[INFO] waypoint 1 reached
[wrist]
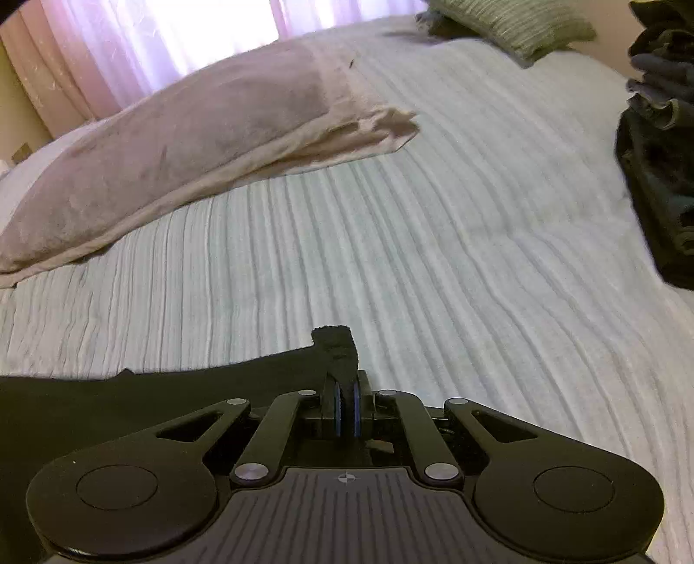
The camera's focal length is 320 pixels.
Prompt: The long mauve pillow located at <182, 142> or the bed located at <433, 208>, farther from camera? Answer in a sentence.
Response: Between the bed located at <433, 208> and the long mauve pillow located at <182, 142>, the one that lies farther from the camera is the long mauve pillow.

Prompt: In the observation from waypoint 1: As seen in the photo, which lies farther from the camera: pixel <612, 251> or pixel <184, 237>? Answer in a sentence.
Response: Looking at pixel <612, 251> and pixel <184, 237>, the one further back is pixel <184, 237>.

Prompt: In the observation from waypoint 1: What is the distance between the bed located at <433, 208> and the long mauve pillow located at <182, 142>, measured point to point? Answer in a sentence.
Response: distance from the bed located at <433, 208> to the long mauve pillow located at <182, 142> is roughly 0.318 m

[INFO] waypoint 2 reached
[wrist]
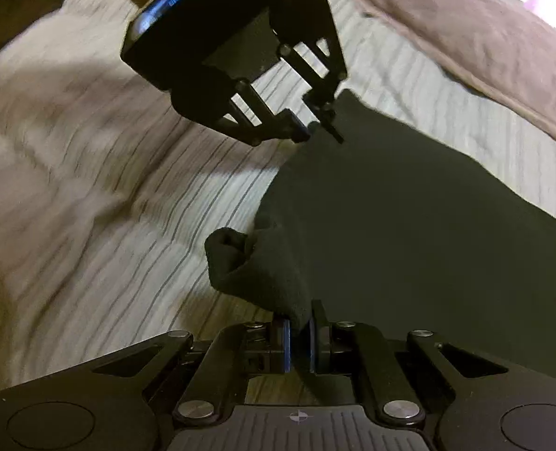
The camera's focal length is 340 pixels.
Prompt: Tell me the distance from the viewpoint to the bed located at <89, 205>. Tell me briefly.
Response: The bed located at <89, 205> sits 0.280 m from the camera.

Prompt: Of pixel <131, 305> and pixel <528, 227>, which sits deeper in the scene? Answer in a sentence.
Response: Looking at pixel <131, 305> and pixel <528, 227>, the one further back is pixel <528, 227>.

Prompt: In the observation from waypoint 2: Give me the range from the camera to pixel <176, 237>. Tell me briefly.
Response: In camera coordinates, pixel <176, 237> has a depth of 0.277 m.

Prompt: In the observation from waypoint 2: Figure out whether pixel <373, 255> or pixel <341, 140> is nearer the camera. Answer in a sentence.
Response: Pixel <341, 140> and pixel <373, 255> differ in depth, and the closer of them is pixel <373, 255>.

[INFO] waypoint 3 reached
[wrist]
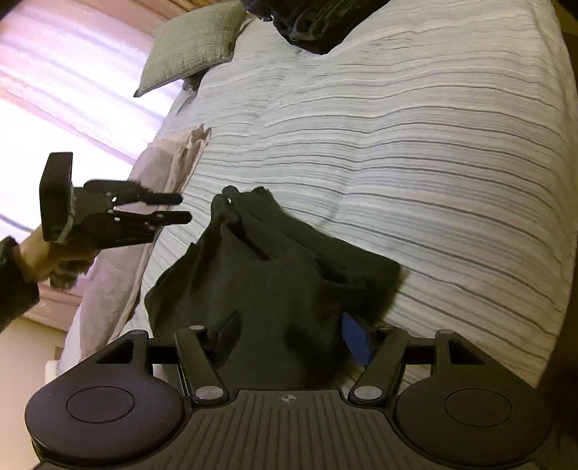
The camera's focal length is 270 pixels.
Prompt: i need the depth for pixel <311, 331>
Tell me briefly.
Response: The distance from the camera to pixel <311, 331> is 0.158 m.

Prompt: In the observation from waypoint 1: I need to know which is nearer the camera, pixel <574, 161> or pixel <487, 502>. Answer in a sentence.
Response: Out of pixel <574, 161> and pixel <487, 502>, closest to the camera is pixel <487, 502>.

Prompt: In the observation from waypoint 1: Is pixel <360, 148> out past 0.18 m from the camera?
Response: yes

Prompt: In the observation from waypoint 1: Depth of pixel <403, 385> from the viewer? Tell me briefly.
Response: The photo places pixel <403, 385> at a depth of 0.206 m.

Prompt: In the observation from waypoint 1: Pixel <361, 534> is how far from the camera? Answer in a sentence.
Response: The estimated depth of pixel <361, 534> from the camera is 0.040 m.

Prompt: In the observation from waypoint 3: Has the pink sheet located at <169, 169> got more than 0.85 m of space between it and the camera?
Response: no

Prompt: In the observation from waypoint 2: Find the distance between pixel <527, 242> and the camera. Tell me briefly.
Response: Along the camera's viewing axis, pixel <527, 242> is 0.264 m out.

